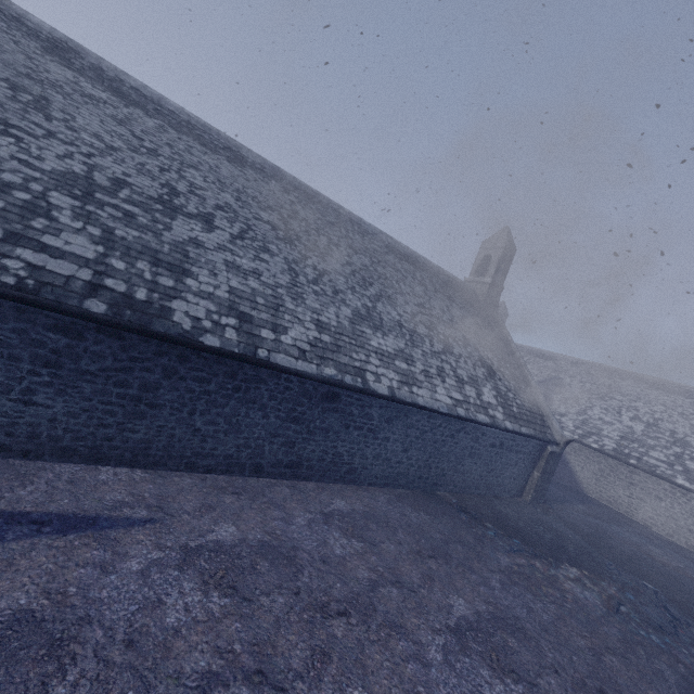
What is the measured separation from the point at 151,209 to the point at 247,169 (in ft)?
16.8

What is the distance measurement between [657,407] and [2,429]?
32095 mm

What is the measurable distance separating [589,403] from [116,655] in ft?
96.3

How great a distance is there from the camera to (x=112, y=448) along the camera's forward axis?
6832mm

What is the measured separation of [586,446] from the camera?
22.2 metres

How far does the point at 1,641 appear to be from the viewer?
3518 mm

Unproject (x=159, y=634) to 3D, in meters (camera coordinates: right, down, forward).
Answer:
(-2.23, 3.44, 4.14)

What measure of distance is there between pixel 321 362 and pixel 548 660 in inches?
284

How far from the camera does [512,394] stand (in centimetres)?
1541

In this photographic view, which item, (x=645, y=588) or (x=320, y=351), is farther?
(x=645, y=588)

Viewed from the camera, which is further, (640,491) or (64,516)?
(640,491)

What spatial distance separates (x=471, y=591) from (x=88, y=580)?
22.7 ft

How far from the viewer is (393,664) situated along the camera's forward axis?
4.93m

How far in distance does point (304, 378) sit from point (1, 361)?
5.51m

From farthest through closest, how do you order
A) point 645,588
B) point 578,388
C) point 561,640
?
point 578,388 > point 645,588 > point 561,640

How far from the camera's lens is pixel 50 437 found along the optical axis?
6.29 metres

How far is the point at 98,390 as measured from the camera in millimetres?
6492

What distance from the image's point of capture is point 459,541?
9266mm

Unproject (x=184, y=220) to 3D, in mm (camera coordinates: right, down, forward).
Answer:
(-4066, -3168, 8703)

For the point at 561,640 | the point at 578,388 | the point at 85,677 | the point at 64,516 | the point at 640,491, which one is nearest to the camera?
the point at 85,677

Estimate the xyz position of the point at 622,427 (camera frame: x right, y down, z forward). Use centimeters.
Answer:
(1792, 525, 2253)

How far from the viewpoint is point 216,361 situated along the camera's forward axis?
7457 millimetres

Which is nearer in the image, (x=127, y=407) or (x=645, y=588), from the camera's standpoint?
(x=127, y=407)
